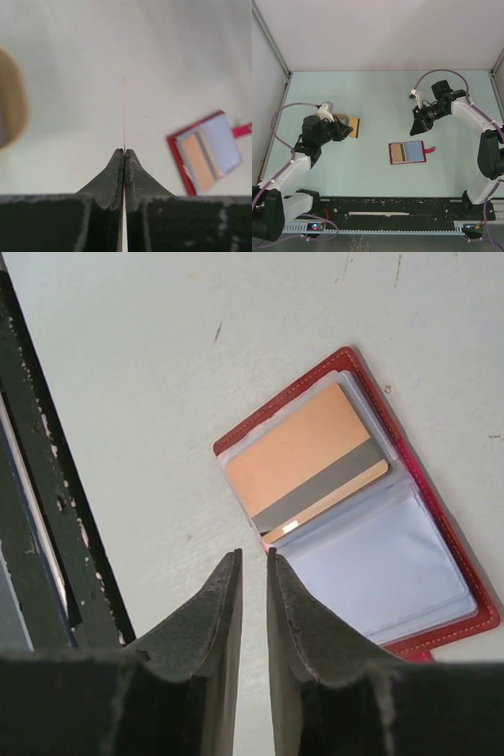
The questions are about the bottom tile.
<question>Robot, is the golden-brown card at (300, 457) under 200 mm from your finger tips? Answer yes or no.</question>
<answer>yes</answer>
